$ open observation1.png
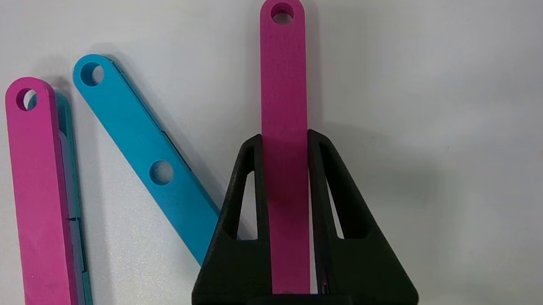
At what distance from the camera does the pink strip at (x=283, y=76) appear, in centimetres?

Approximately 12.3 cm

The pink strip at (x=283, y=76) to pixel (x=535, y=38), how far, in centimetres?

Approximately 10.1 cm

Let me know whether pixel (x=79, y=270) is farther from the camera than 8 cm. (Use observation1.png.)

Yes

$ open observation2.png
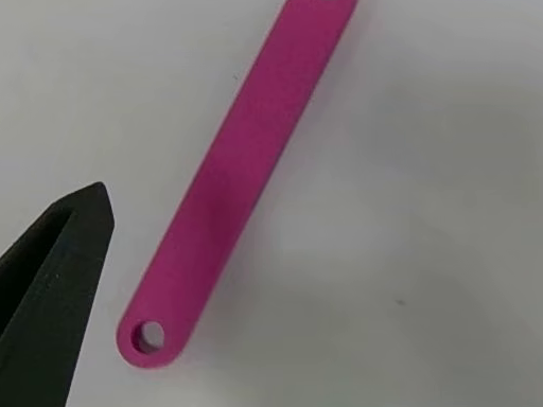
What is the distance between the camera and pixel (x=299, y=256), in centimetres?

Approximately 19.3 cm

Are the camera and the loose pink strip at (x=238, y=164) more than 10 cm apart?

Yes

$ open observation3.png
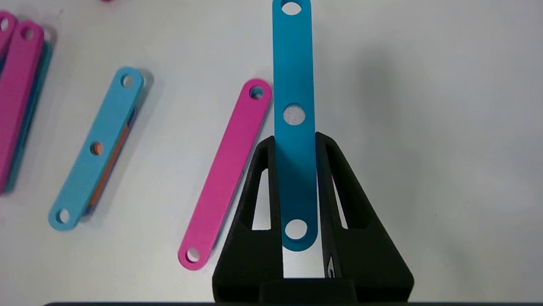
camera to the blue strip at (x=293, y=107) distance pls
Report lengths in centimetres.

Approximately 12.4 cm

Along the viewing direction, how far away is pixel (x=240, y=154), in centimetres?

Approximately 17.8 cm

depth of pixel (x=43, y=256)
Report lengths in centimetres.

Approximately 19.6 cm

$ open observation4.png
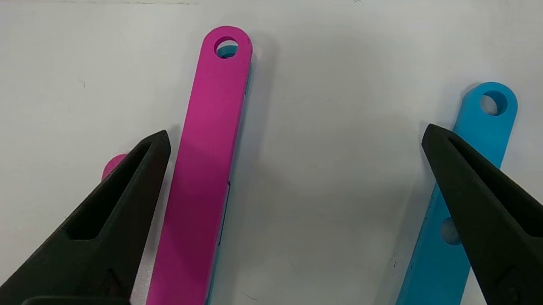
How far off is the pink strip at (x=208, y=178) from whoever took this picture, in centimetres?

Approximately 12.2 cm

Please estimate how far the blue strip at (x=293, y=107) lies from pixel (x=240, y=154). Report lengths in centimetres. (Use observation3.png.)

Approximately 6.5 cm

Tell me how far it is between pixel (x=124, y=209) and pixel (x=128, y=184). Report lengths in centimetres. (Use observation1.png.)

Approximately 1.1 cm

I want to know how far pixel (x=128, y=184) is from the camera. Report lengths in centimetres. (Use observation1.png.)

Approximately 13.2 cm

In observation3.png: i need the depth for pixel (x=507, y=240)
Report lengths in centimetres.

Approximately 17.4 cm

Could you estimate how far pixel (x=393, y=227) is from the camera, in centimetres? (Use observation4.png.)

Approximately 12.7 cm

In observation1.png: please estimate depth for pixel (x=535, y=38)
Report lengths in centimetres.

Approximately 12.7 cm

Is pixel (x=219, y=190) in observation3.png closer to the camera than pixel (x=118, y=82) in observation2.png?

Yes

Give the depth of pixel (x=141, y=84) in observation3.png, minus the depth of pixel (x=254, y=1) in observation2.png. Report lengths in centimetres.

-2.9 cm

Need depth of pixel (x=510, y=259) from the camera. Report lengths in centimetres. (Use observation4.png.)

Approximately 8.0 cm

